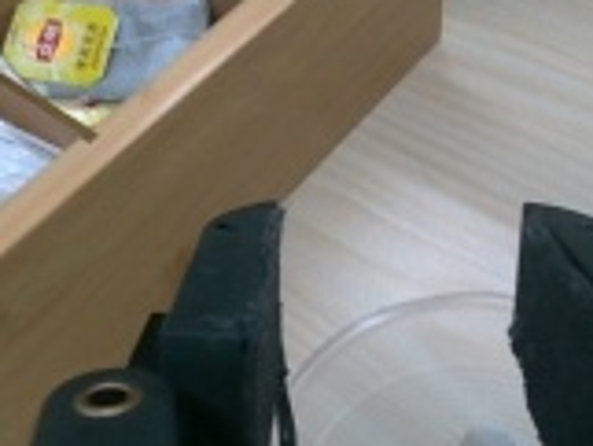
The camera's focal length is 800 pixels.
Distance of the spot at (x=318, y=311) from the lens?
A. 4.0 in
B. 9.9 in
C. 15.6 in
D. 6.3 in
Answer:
B
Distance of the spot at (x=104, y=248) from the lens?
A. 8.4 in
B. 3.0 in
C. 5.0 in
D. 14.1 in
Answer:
A
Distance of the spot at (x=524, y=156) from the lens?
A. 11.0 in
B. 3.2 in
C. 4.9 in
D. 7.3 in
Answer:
A
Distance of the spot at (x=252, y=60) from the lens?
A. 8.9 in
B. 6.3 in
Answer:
A
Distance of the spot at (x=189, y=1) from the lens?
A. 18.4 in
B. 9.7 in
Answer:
B
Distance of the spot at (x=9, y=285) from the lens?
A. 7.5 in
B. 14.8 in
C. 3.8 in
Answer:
A
